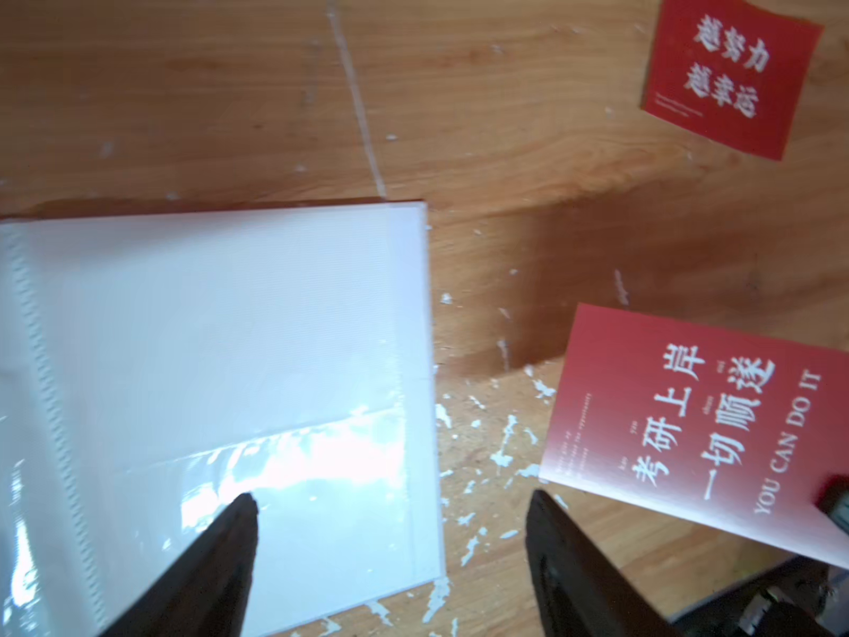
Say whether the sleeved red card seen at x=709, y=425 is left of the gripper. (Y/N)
N.

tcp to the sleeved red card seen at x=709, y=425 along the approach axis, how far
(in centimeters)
About 7.4 centimeters.

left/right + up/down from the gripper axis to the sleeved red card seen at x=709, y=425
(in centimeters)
Right: 16.2 centimeters / down: 4.1 centimeters.

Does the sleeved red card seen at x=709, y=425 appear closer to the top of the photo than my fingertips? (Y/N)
Y.

